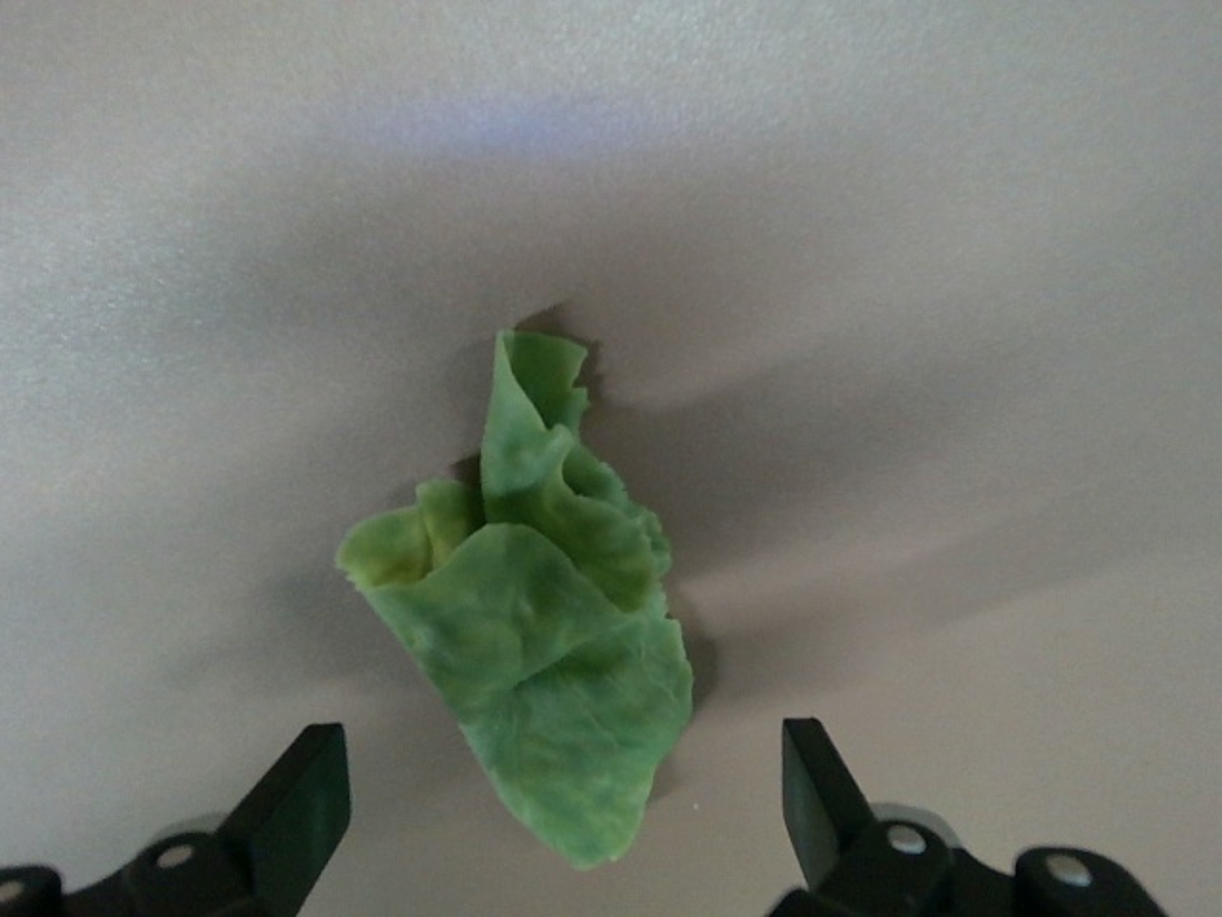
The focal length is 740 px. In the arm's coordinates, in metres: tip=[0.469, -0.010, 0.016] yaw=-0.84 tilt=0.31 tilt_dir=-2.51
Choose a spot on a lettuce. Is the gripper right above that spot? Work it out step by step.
Lettuce: at (520, 583)
Where the gripper would land: (570, 692)
Error right in the image ≈ -0.008 m
Error up in the image ≈ 0.039 m
Image right, in the arm's axes = (cos(yaw), sin(yaw)) = (cos(-0.84), sin(-0.84)) = (0.667, -0.745)
Image up, in the arm's axes = (-sin(yaw), cos(yaw)) = (0.745, 0.667)
Move = error right * image right + error up * image up = -0.008 * (0.667, -0.745) + 0.039 * (0.745, 0.667) = (0.024, 0.032) m
New position = tip + move = (0.469, -0.010) + (0.024, 0.032) = (0.493, 0.022) m
Length of the move = sqrt(0.024^2 + 0.032^2) = 0.040 m
Lined up (within 0.02 m)? 0.040 >= 0.02, so no
